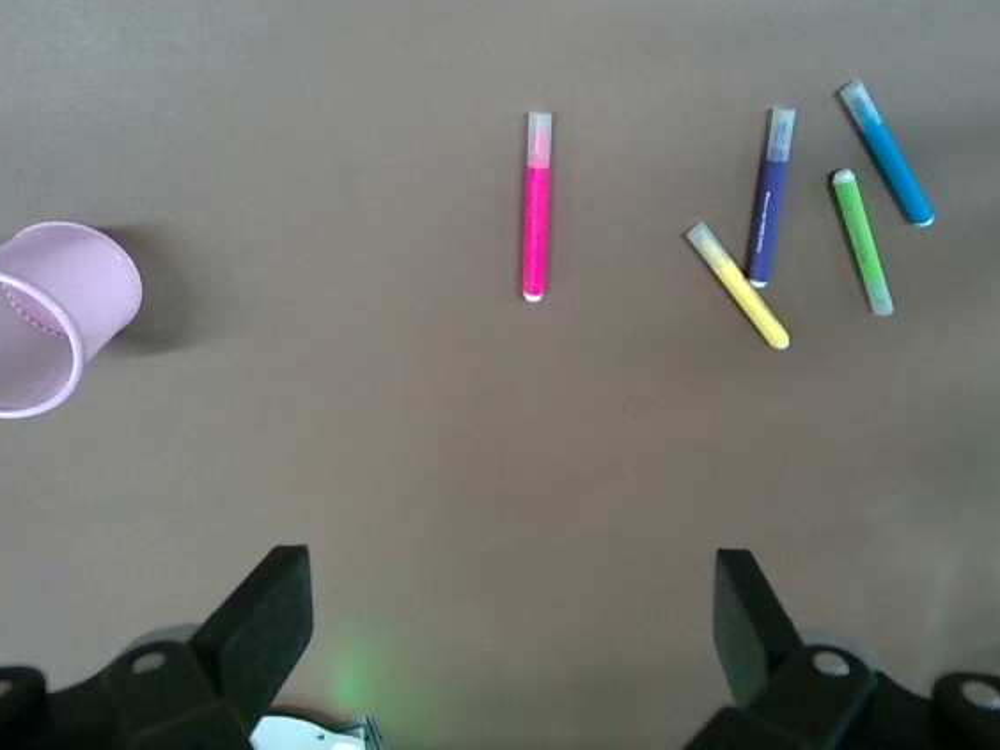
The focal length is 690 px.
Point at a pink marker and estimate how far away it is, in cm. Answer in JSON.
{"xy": [538, 199], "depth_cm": 47.2}
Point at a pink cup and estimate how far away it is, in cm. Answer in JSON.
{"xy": [61, 284], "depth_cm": 38.2}
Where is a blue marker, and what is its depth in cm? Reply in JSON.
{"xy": [860, 107], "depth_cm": 48.4}
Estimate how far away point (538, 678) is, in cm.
69.0
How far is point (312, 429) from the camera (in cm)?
52.9
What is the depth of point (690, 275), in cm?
52.6
